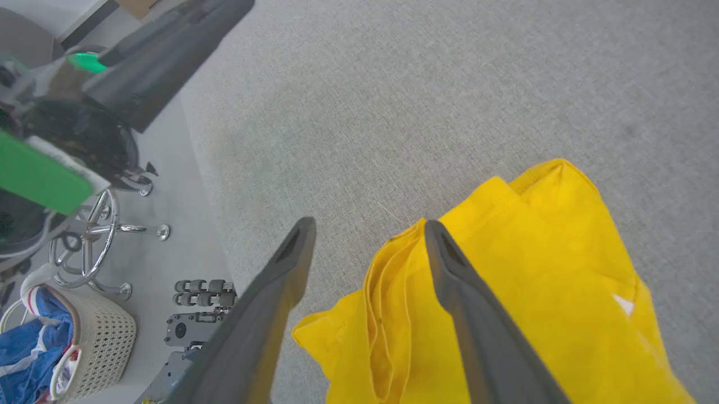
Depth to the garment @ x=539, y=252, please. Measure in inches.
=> Depth: 5 in.
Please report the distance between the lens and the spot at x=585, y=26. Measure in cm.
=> Roughly 17 cm from the viewpoint.
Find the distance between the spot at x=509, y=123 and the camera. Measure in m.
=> Maybe 0.17 m.
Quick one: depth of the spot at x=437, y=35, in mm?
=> I'd estimate 207 mm.
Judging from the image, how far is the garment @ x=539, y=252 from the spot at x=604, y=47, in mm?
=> The distance is about 139 mm.
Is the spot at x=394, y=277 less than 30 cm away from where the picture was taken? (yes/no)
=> Yes
